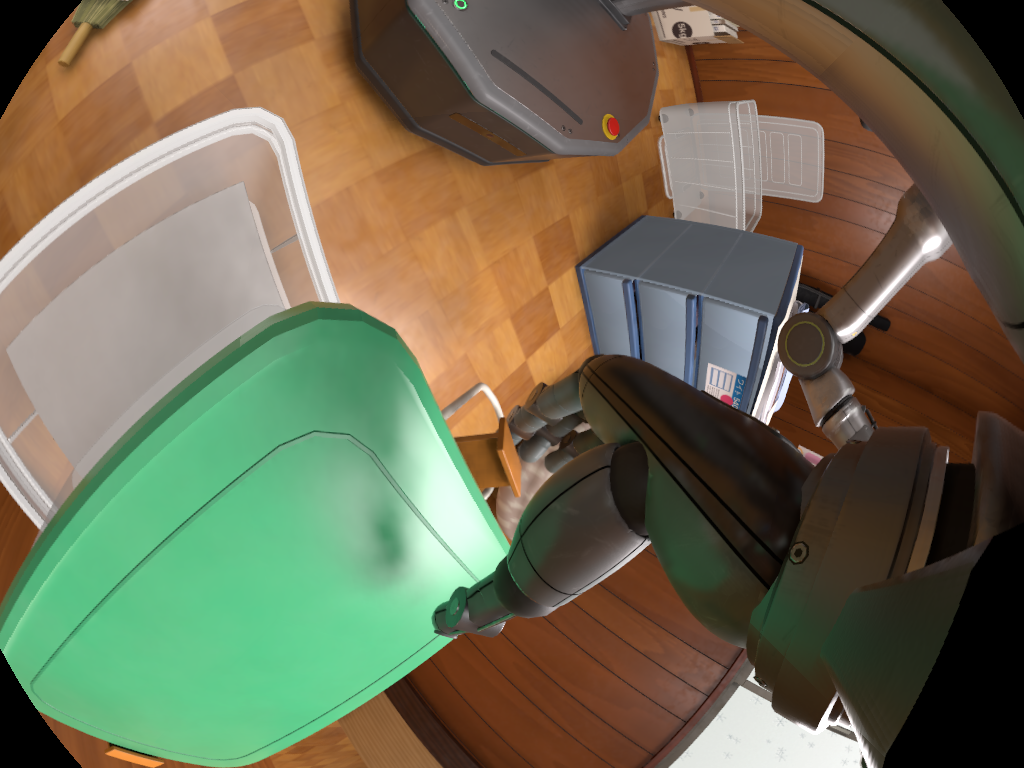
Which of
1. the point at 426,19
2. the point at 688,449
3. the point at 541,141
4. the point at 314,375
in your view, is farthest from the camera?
the point at 541,141

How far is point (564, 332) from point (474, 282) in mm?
358

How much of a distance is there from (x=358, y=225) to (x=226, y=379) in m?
0.532

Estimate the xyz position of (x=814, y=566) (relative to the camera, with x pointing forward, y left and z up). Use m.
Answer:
(0.034, -0.047, -0.029)

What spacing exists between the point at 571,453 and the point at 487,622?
0.432ft

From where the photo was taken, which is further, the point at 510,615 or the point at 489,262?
the point at 489,262

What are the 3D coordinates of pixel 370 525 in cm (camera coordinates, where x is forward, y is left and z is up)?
(13.2, 6.1, -6.1)

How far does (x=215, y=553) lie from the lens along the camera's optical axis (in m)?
0.084

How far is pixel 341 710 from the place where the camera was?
0.530 feet

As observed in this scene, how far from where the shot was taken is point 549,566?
3.49 inches

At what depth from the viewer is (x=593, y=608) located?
3.304 ft

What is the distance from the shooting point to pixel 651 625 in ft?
2.942

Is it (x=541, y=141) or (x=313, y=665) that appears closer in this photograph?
(x=313, y=665)

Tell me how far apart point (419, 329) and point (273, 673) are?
0.617 meters

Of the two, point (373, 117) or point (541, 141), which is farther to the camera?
point (373, 117)

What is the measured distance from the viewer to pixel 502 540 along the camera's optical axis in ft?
0.689

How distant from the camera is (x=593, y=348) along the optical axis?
110.1 centimetres

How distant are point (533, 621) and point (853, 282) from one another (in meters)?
1.296

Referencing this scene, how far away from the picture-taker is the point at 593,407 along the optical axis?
118mm

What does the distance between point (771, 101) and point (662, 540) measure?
1798 mm

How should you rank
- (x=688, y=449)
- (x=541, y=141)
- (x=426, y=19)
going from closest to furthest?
(x=688, y=449)
(x=426, y=19)
(x=541, y=141)

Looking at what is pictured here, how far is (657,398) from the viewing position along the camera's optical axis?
3.59 inches

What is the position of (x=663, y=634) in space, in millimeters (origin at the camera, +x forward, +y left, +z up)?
(860, -499, -825)
